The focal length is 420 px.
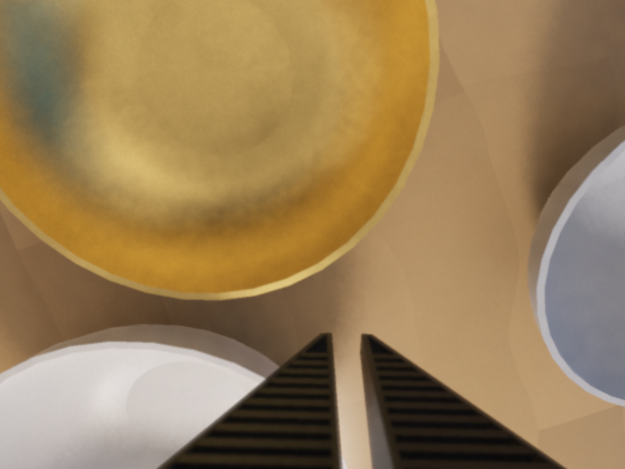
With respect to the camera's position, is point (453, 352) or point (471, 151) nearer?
point (471, 151)

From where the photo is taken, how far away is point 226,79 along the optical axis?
0.178 m

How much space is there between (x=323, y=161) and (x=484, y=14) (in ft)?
0.295

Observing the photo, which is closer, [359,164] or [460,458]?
[460,458]

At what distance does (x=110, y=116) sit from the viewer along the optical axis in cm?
18.0

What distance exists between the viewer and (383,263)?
0.698ft

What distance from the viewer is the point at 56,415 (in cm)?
22.0

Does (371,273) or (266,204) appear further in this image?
(371,273)

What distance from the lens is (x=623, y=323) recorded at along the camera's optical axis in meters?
0.208

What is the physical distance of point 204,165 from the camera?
190 mm

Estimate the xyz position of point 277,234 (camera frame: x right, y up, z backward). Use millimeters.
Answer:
(-15, 0, -181)

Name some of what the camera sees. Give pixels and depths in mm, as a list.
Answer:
- bowl [120, 397]: 236 mm

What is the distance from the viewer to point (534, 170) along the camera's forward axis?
19.6cm

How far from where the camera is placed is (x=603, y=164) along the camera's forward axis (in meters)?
0.143

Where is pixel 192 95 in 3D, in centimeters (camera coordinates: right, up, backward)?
(-5.2, 6.0, -18.0)

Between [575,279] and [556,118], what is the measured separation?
3.20 inches

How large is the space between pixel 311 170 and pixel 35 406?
0.588 feet

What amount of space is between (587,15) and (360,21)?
9.8 cm
